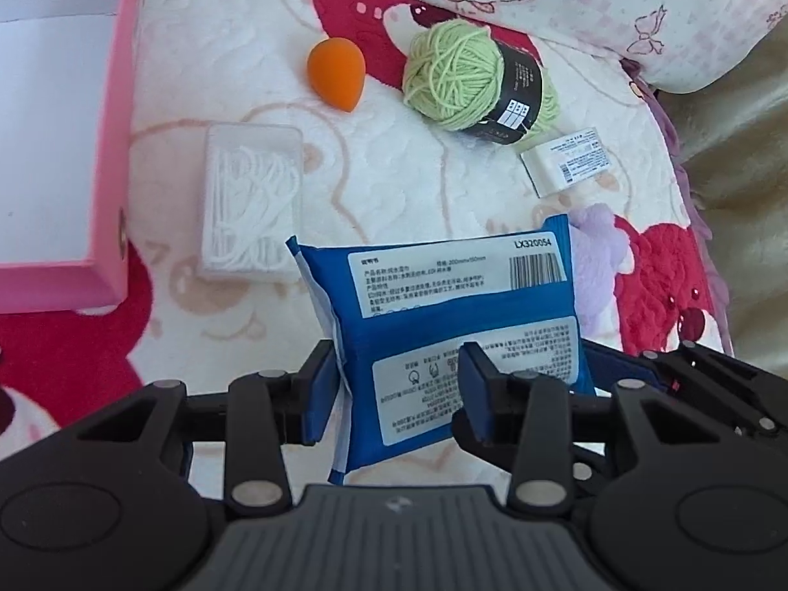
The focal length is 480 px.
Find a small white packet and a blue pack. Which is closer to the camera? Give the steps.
Small white packet: pixel (572, 158), depth ≈ 38.4 cm
Blue pack: pixel (396, 310), depth ≈ 15.1 cm
Comparison: 15.1 < 38.4
Closer: blue pack
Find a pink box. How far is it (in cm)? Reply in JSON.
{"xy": [48, 85], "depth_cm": 23.7}
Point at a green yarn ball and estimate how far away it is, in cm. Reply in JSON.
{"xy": [454, 65], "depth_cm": 29.7}
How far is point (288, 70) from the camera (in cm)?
31.6
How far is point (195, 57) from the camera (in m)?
0.29
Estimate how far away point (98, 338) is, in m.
0.22
